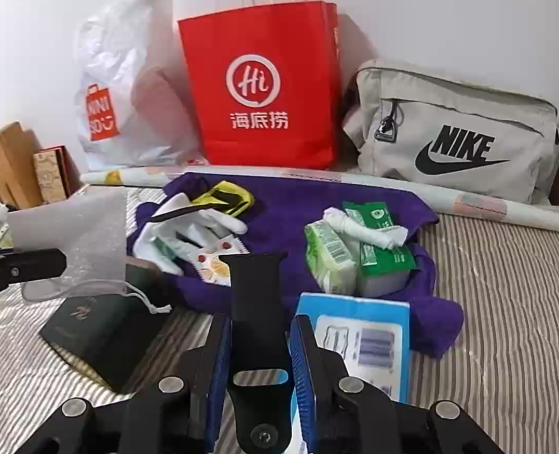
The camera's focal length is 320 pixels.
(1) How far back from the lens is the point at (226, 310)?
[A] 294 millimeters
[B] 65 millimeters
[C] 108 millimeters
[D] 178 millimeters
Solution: A
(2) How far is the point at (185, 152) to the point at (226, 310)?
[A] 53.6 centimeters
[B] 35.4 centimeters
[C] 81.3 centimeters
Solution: B
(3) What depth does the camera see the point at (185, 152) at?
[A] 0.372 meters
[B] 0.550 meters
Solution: B
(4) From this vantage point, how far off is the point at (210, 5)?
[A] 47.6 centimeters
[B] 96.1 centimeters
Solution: A
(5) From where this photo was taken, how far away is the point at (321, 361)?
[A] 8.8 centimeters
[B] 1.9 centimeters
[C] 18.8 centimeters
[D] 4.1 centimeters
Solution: A
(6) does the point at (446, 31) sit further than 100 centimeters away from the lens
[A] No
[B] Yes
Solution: A
